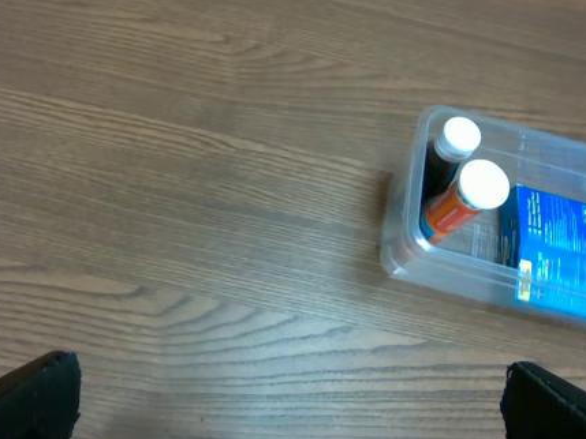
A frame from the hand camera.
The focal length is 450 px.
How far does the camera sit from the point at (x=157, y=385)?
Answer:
Approx. 34.4 cm
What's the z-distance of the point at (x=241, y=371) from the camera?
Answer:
Approx. 35.7 cm
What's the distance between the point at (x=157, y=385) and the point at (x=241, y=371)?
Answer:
Approx. 6.5 cm
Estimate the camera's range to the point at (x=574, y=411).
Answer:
Approx. 7.3 cm
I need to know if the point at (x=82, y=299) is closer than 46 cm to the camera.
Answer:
Yes
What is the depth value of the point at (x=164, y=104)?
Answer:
Approx. 43.6 cm
